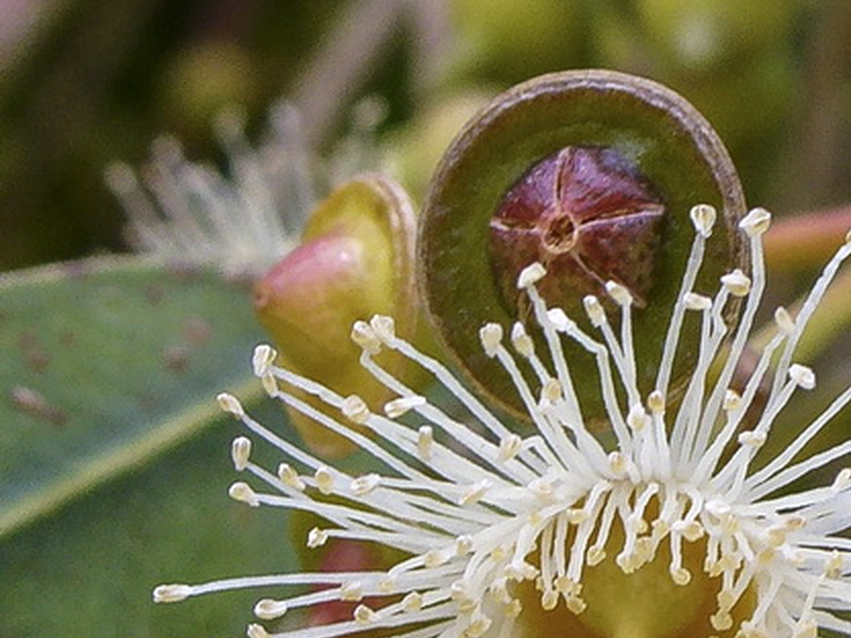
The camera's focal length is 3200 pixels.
### Tell me the width of the round green gum nut at 573,221 in the real world. [centimeters]
1.2 cm.

